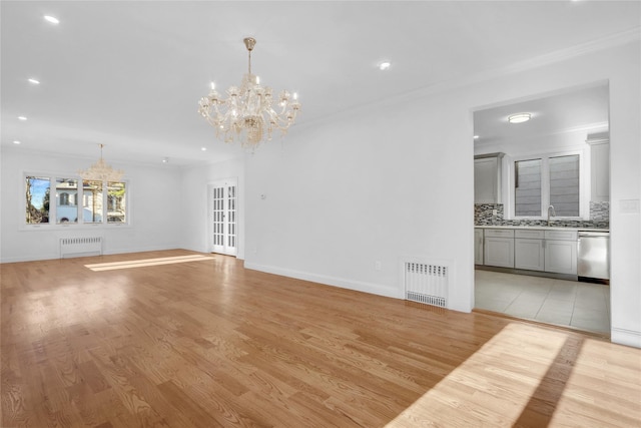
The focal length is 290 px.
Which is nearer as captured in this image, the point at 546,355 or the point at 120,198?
the point at 546,355

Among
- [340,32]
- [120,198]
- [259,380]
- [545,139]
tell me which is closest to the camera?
[259,380]

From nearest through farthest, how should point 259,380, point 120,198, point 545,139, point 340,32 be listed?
point 259,380
point 340,32
point 545,139
point 120,198

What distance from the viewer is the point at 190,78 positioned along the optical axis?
3492 millimetres

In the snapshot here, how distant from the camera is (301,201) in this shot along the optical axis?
17.3 ft

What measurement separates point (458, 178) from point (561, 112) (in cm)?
250

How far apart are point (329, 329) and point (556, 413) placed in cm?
182

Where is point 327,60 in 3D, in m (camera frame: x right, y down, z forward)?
(0.07, -1.61, 3.11)

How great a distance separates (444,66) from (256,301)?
3.64m

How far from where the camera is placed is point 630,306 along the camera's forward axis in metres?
2.63

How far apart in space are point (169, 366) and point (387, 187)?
3232mm

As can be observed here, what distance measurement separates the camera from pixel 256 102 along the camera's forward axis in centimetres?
273

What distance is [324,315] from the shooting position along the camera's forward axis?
135 inches

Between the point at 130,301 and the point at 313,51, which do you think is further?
the point at 130,301

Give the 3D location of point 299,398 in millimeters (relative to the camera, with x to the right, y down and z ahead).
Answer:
(-131, 1180, 1888)

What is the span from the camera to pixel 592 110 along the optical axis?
14.3ft

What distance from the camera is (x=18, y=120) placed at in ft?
16.1

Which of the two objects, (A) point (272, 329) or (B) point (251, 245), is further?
(B) point (251, 245)

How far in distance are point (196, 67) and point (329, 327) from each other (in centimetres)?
314

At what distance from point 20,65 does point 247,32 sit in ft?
8.48

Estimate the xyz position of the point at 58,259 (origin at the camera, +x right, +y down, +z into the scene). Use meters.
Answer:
(-6.83, 1.18, 7.69)

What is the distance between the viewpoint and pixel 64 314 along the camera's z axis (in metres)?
3.48

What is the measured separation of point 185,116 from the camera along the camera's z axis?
15.8ft
